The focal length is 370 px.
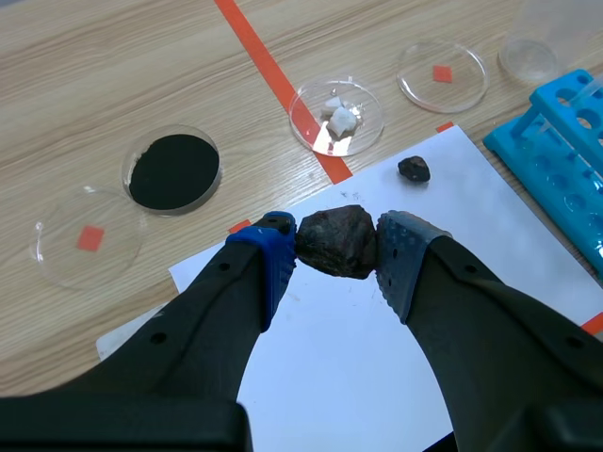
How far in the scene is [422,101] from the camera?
0.367 metres

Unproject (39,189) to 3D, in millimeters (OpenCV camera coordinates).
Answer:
(-243, -39, 336)

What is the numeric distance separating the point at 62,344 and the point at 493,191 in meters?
0.379

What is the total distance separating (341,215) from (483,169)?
10.07 inches

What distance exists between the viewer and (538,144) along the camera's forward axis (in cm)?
32.2

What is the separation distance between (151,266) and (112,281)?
0.108 feet

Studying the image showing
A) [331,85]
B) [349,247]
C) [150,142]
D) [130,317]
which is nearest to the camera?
[349,247]

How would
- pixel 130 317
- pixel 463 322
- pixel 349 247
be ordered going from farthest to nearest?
pixel 130 317 > pixel 349 247 > pixel 463 322

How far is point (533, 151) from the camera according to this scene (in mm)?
321

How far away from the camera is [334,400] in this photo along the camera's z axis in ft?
0.876

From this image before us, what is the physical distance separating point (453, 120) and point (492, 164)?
5.8 centimetres

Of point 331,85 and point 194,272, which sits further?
point 331,85

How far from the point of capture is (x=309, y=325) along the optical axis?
287 millimetres

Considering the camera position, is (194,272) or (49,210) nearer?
(194,272)

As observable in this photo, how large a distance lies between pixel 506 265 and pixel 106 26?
48.2cm

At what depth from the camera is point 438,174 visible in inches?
13.28

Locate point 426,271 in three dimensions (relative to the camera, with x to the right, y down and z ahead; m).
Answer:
(0.037, 0.012, 0.112)

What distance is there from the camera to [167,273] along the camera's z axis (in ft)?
0.998

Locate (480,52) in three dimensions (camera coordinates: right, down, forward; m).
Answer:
(0.189, -0.194, 0.394)

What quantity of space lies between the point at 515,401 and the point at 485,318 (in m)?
0.018

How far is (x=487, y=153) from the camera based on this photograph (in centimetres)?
34.5

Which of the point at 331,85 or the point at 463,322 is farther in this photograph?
the point at 331,85

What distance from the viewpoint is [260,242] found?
0.115 m
